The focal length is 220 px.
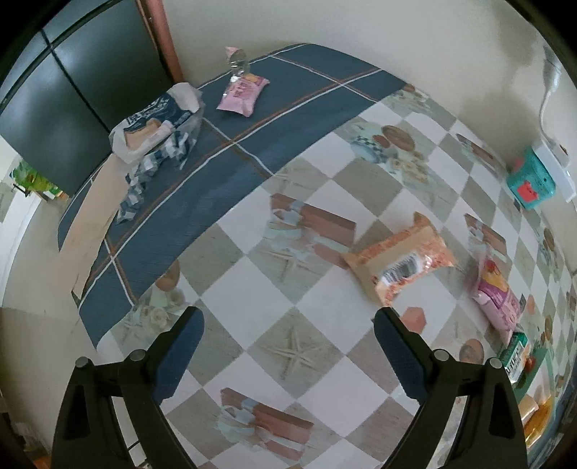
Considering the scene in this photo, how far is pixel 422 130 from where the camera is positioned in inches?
10.26

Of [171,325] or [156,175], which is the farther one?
[156,175]

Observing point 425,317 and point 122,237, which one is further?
point 122,237

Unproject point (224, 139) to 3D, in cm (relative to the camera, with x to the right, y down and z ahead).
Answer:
(-8.3, -14.3, 26.1)

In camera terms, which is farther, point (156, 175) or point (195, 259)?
point (156, 175)

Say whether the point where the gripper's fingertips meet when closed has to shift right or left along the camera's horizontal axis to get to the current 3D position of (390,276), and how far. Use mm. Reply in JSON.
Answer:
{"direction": "right", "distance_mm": 85}

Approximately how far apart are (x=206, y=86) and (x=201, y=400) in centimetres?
48.5

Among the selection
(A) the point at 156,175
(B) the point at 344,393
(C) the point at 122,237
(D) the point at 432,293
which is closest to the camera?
(B) the point at 344,393

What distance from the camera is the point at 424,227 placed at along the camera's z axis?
0.17m

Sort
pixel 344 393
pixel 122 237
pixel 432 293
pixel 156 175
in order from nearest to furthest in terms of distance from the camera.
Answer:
pixel 344 393 < pixel 432 293 < pixel 122 237 < pixel 156 175

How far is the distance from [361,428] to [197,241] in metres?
0.25

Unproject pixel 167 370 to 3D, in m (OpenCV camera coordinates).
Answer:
(-0.045, 0.046, 0.065)

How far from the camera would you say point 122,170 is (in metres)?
0.25

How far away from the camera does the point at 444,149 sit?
9.83 inches

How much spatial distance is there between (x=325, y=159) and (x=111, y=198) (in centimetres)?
30.0

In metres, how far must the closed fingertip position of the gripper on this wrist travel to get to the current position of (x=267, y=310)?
0.07

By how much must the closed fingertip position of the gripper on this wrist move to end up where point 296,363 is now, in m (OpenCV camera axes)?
(0.009, 0.068, 0.047)

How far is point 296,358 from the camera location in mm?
179

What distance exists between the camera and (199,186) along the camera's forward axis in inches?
9.38

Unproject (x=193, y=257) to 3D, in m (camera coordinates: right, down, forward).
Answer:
(-0.095, 0.010, 0.212)

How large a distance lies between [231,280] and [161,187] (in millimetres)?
157

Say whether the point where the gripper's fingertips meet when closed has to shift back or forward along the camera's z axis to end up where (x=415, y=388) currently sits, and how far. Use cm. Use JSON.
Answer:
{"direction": "back", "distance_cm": 7.0}

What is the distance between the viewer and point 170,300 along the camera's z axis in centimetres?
19.9

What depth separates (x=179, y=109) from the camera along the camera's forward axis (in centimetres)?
24.2

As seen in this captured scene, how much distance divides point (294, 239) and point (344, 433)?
0.20m

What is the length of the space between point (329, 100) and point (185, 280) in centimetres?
31.7

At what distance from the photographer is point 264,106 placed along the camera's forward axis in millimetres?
281
